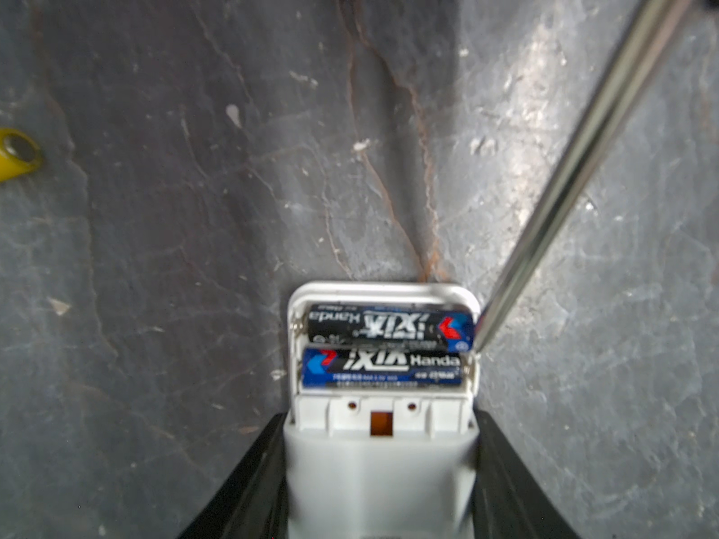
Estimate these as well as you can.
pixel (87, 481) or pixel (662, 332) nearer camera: Pixel (662, 332)
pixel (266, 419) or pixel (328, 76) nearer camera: Pixel (328, 76)
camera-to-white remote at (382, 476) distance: 0.080 m
